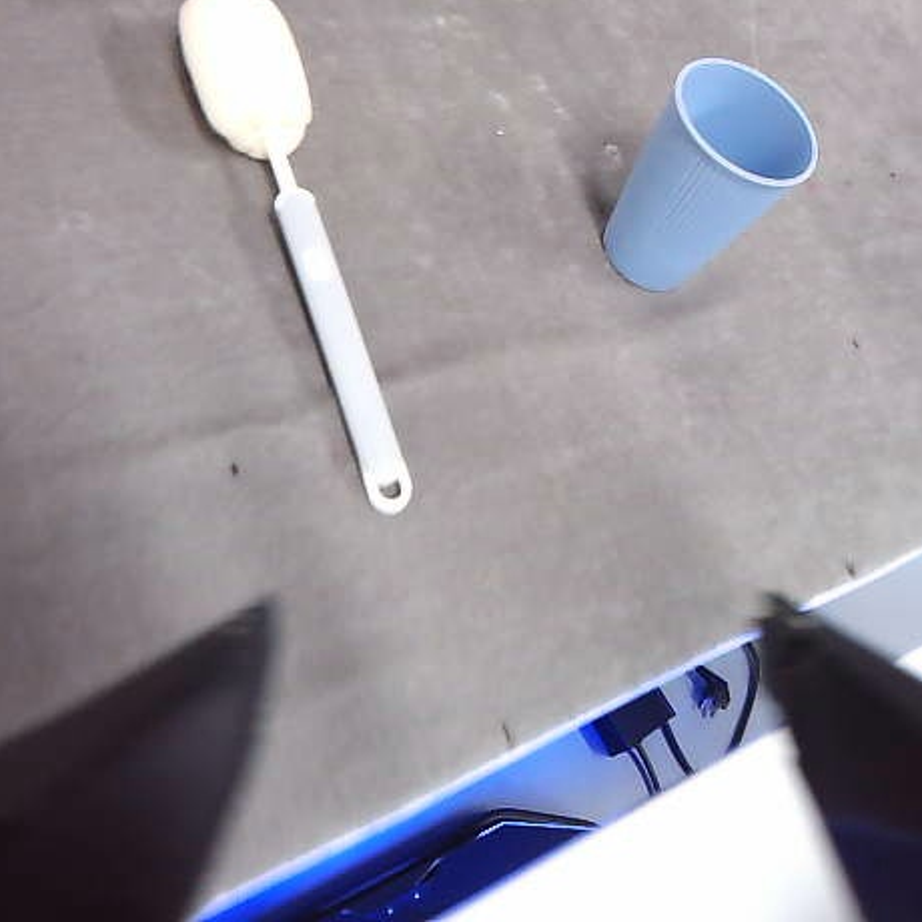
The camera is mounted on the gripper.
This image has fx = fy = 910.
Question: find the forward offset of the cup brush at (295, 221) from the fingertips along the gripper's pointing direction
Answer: Approx. 0.327 m.

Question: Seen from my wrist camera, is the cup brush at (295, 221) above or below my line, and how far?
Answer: 0.018 m up.

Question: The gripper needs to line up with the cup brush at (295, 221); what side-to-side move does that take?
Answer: 0.106 m to the left.

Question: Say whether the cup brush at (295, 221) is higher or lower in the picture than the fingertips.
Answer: Higher.

